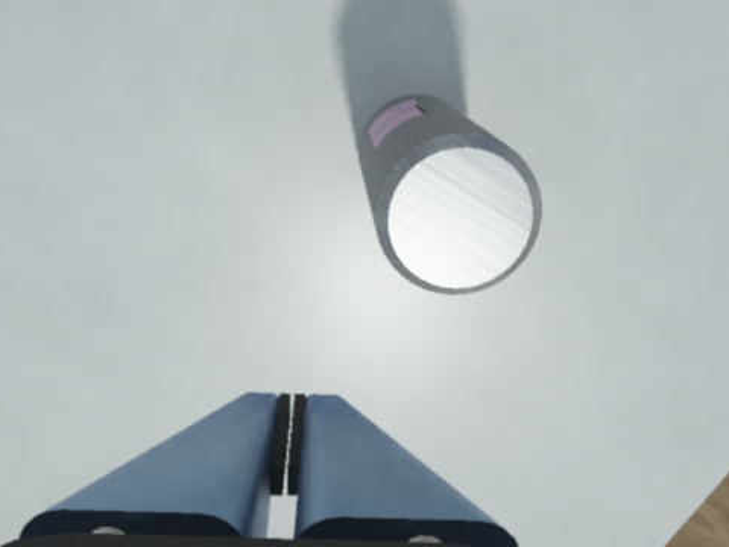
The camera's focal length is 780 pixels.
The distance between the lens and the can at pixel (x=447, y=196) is 10 inches.
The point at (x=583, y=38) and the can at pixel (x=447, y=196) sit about 6 inches from each other.
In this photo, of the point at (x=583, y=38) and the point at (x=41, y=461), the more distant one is the point at (x=41, y=461).
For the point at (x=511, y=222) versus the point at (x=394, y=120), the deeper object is the point at (x=394, y=120).
